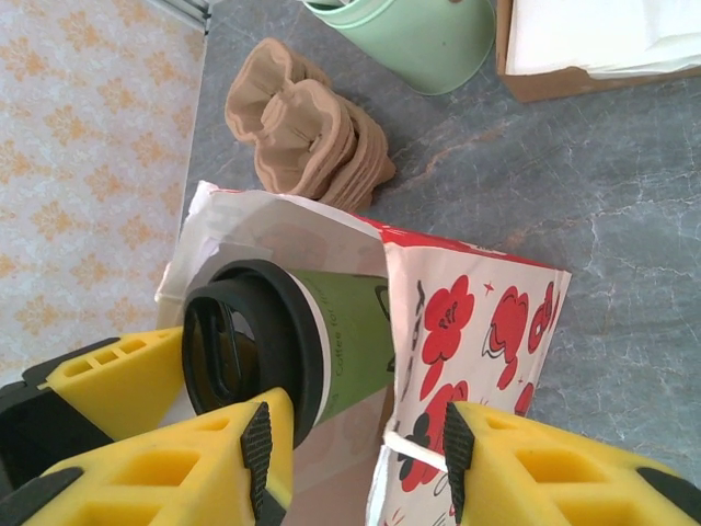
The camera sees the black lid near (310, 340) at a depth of 167 mm.
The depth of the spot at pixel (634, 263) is 315 mm.
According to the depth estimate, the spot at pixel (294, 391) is 166 mm from the camera.
